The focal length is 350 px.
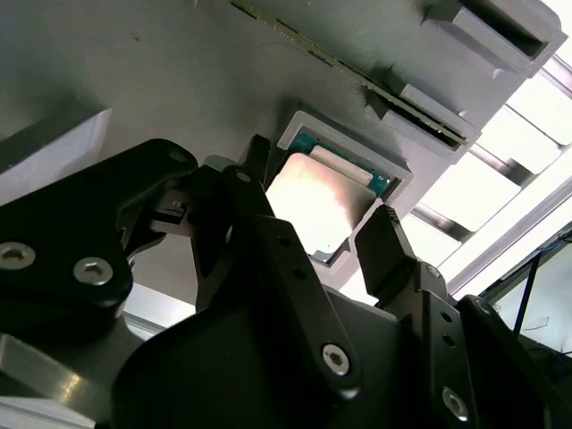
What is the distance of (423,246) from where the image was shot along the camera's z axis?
19.2 cm

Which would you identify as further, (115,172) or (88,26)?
(88,26)

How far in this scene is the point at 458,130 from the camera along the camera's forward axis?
0.125 m

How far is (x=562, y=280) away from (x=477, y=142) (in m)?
1.284

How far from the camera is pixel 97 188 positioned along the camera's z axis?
0.273 feet

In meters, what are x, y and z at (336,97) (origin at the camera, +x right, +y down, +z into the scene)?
(0.021, -0.047, 0.144)

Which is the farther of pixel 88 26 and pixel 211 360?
pixel 88 26

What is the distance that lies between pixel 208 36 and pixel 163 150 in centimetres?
5.6

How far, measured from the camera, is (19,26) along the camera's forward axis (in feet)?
0.435

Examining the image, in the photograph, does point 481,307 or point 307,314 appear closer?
point 307,314

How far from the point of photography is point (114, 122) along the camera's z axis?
152 mm

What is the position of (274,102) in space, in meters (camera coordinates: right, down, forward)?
(-0.004, -0.045, 0.145)

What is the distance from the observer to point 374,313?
9.3 centimetres

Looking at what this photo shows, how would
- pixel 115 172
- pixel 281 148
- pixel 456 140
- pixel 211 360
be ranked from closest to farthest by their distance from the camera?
pixel 211 360
pixel 115 172
pixel 456 140
pixel 281 148

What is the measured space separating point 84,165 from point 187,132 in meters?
0.048

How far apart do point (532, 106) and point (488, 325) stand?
106mm

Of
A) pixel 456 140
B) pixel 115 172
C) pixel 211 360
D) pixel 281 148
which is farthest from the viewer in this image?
pixel 281 148

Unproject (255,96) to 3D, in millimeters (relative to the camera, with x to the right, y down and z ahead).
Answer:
(-12, -47, 145)

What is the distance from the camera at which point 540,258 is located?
1099 millimetres

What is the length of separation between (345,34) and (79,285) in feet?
0.395

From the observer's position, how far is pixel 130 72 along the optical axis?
0.140 metres

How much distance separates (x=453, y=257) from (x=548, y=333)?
145.1 cm

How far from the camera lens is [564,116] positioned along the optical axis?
15.3 centimetres
